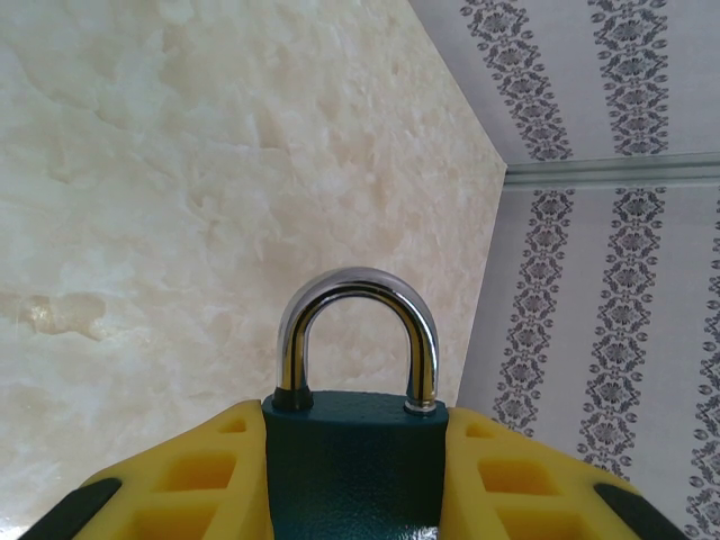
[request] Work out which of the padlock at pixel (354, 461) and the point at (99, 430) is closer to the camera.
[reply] the padlock at pixel (354, 461)
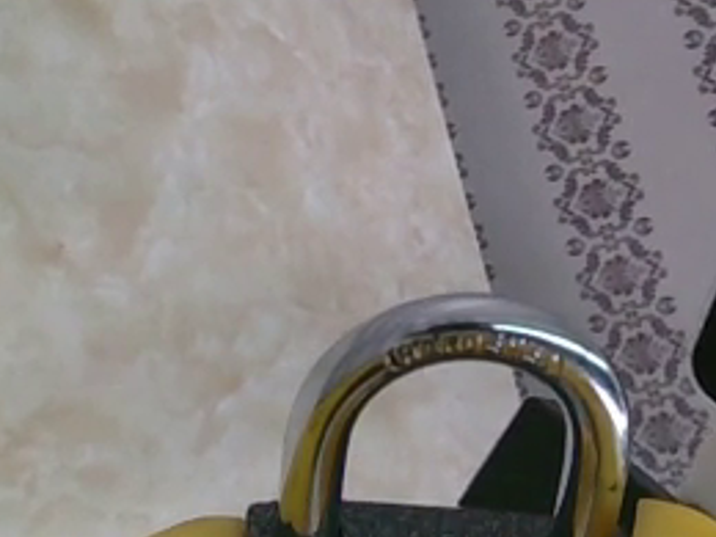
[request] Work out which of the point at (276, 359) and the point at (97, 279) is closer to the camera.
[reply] the point at (97, 279)
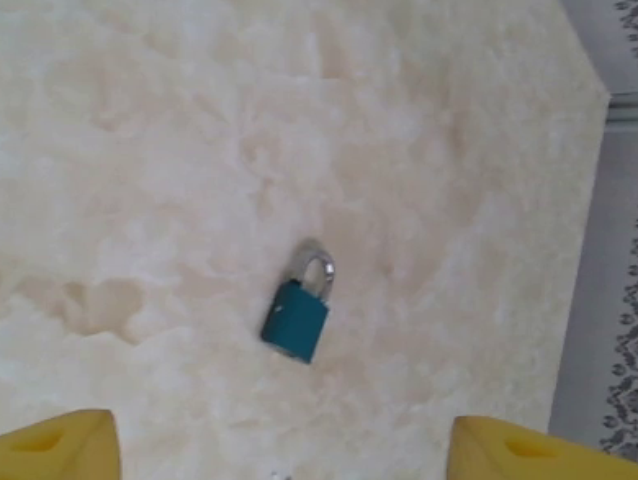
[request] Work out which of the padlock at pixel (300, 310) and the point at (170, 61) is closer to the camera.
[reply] the point at (170, 61)
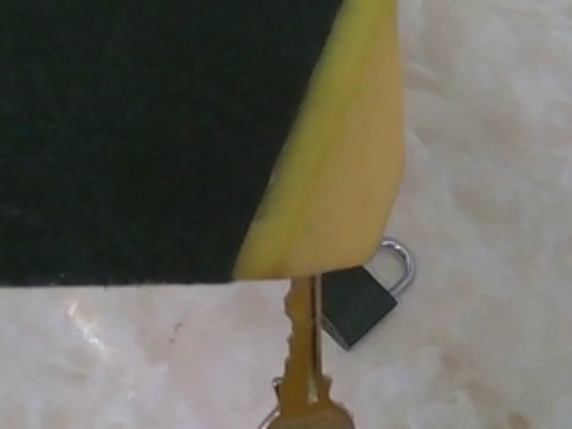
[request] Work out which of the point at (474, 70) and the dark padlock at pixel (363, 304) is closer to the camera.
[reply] the dark padlock at pixel (363, 304)
